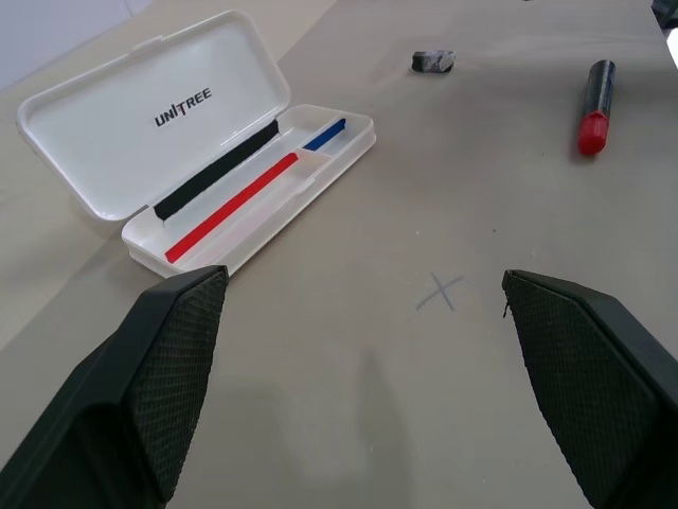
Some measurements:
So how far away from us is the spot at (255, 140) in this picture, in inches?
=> 13.1 inches
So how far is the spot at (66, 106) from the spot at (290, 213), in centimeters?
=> 14.1 centimeters
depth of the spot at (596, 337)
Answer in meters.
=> 0.066 meters
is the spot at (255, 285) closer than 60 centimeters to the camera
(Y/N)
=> Y
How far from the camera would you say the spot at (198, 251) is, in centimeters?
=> 27.1 centimeters
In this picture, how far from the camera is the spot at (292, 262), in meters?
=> 0.260 meters
